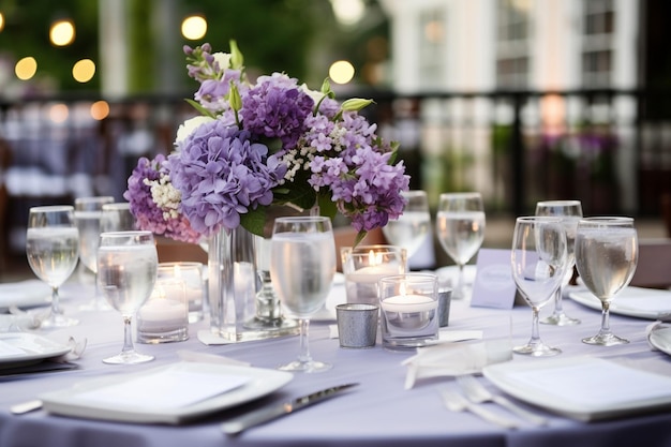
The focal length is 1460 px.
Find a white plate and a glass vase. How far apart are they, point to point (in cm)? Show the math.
White plate: at (155, 411), depth ≈ 147.3 cm
Glass vase: at (242, 291), depth ≈ 192.5 cm
Gap across the image ≈ 11.6 cm
Depth gap = 192.5 - 147.3 = 45.2 cm
Total distance = sqrt(gap across the image^2 + depth gap^2) = sqrt(11.6^2 + 45.2^2) = 46.7 cm
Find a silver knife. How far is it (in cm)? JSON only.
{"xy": [279, 410], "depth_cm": 149.2}
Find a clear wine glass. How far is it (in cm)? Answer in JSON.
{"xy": [302, 274], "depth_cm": 162.6}
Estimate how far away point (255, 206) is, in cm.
185.9
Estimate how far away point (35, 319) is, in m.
2.019
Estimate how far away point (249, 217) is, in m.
1.867
